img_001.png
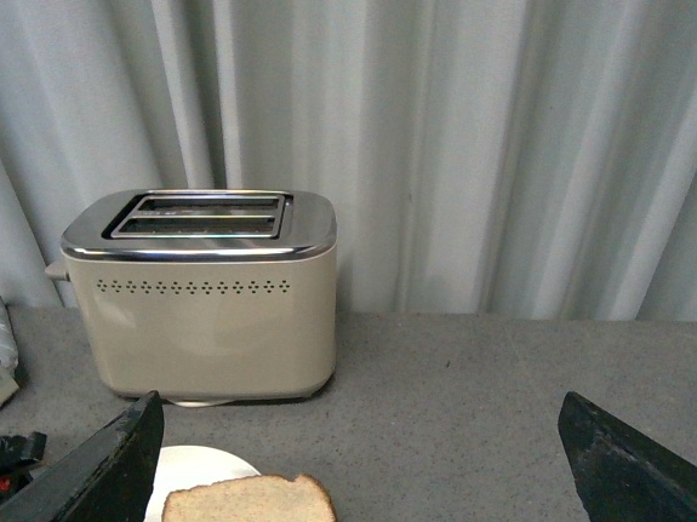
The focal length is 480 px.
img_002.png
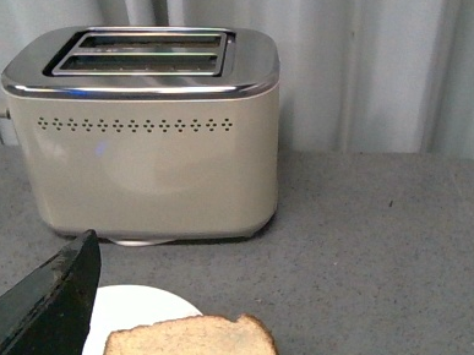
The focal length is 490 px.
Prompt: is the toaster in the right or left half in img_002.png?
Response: Left.

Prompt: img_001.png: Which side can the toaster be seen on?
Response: Left.

